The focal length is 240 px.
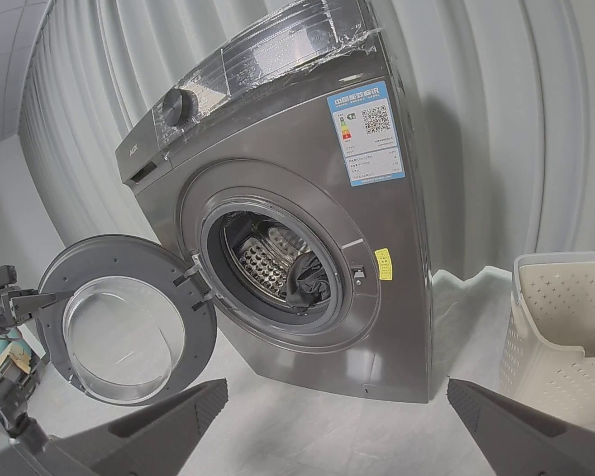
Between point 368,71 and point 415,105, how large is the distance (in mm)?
580

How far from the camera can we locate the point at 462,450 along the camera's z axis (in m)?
0.325

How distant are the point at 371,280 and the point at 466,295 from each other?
0.669 meters

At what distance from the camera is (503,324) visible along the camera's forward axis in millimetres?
557

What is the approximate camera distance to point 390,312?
359 millimetres

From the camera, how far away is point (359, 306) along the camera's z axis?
0.390m

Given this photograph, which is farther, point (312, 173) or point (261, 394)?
point (261, 394)

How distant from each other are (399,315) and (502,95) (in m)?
0.756

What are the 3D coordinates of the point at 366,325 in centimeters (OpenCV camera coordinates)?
(12.6, 16.1, 40.2)

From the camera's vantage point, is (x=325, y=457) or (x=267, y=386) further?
(x=267, y=386)

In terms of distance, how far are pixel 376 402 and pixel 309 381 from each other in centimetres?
20.6

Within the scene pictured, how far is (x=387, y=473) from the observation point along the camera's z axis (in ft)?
1.180

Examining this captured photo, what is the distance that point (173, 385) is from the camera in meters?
0.524

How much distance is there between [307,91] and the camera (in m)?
0.250

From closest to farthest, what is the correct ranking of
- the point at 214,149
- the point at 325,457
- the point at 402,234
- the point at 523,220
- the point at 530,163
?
1. the point at 402,234
2. the point at 214,149
3. the point at 325,457
4. the point at 530,163
5. the point at 523,220

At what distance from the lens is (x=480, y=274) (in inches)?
30.98

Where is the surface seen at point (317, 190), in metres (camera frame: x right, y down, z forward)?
(0.026, -0.064, 0.316)

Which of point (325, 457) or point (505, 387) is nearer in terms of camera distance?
point (505, 387)

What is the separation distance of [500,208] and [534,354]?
24.53 inches

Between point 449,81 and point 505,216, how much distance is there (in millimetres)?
509

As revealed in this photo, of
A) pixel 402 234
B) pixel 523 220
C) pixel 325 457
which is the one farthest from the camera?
pixel 523 220

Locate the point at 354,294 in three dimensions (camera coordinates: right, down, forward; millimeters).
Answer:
(96, 96, 382)

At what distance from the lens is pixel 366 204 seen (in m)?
0.290
